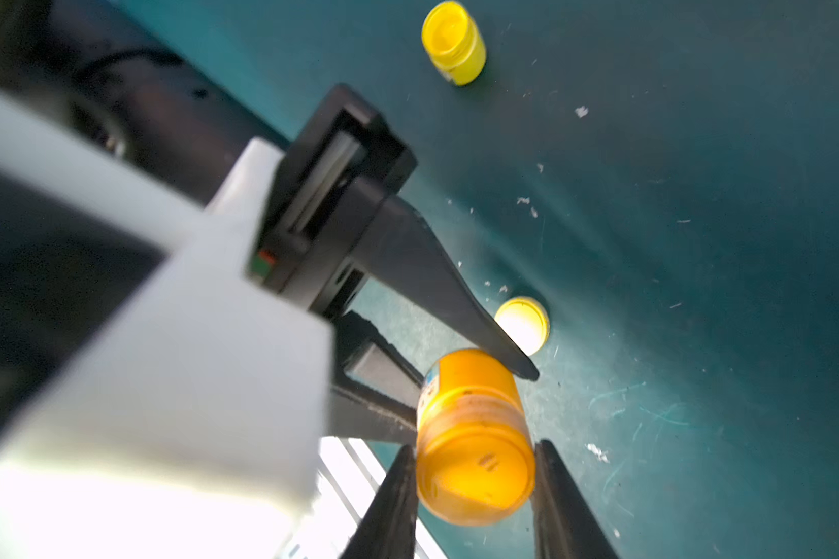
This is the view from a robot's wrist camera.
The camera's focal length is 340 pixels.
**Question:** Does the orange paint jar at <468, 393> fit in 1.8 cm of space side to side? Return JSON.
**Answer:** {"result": false}

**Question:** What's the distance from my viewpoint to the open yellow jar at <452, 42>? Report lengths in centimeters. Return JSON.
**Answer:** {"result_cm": 20.7}

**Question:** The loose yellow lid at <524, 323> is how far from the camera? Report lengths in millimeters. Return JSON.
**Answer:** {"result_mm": 208}

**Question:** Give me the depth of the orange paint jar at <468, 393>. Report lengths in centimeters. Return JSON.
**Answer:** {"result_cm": 9.5}

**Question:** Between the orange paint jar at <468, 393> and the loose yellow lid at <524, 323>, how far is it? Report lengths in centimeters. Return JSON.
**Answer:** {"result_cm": 11.7}

